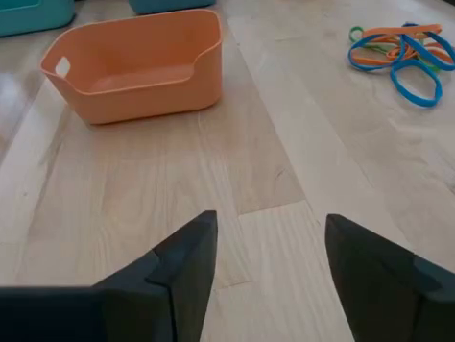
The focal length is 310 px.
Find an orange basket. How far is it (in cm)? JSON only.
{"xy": [131, 68], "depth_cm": 33.9}
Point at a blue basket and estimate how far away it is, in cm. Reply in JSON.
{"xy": [1, 15], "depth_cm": 44.7}
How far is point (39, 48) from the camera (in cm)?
43.4
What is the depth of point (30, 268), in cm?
19.0
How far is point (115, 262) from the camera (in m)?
0.189
